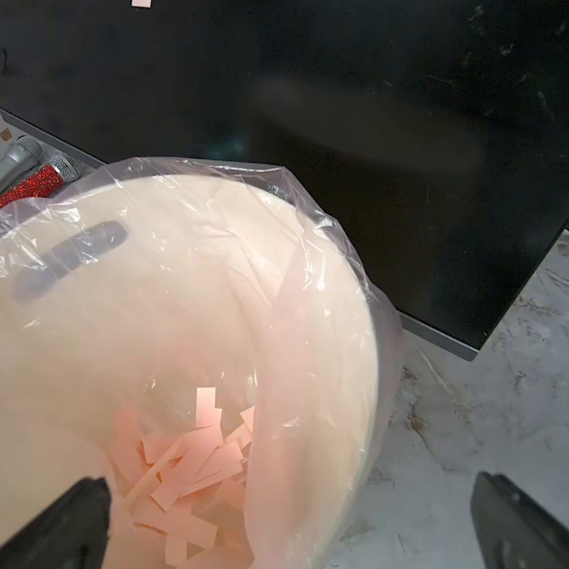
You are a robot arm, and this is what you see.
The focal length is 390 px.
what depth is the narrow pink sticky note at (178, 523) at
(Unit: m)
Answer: about 0.333 metres
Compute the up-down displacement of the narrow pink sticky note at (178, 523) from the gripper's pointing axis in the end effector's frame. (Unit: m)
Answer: 0.240 metres down
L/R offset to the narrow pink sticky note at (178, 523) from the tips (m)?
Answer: 0.103 metres left
